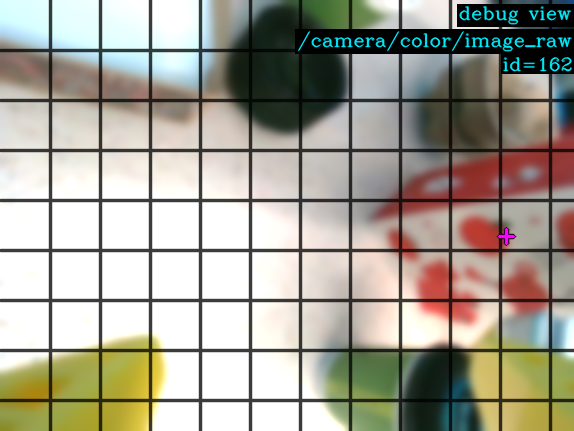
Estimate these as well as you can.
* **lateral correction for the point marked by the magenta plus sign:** right by 15 centimeters
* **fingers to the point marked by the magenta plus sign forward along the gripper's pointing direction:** 19 centimeters
